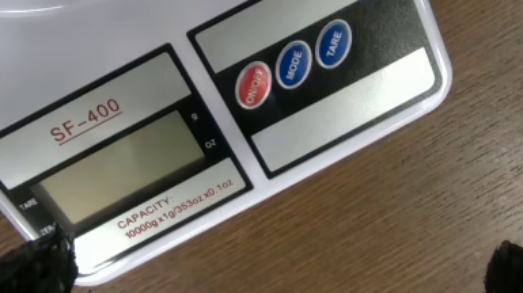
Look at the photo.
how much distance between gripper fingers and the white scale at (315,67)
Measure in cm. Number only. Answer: 6.7
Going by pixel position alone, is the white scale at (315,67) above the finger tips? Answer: yes
